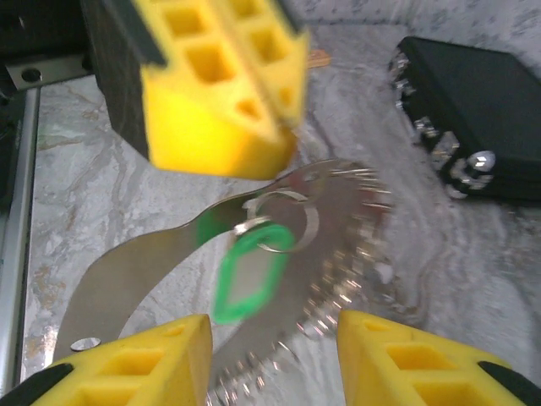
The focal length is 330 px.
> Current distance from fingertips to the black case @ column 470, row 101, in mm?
Around 427 millimeters.
